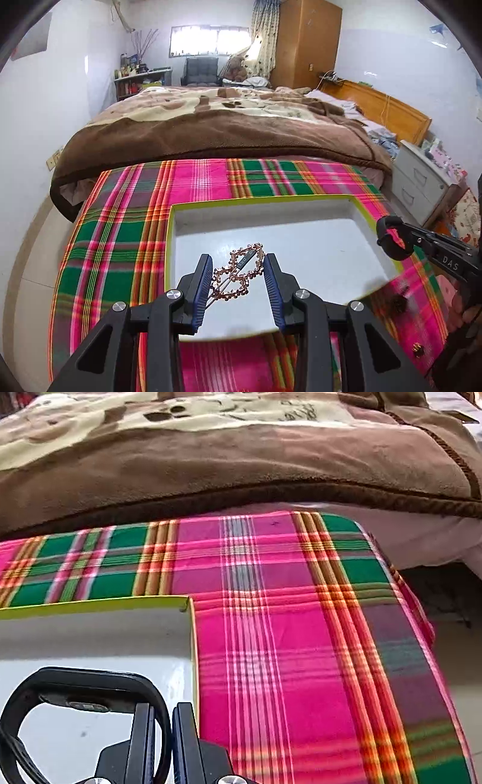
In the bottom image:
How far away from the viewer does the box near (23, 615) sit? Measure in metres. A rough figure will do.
0.22 m.

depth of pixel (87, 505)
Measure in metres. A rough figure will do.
0.61 m.

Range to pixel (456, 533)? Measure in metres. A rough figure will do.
0.67 m.

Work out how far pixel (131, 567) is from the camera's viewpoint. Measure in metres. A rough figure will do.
0.30 m.

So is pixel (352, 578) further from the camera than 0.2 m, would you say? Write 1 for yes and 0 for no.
1

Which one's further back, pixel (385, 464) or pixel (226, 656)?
Pixel (385, 464).

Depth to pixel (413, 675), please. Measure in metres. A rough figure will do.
0.21 m.

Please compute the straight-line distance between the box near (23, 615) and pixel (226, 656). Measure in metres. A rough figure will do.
0.14 m.

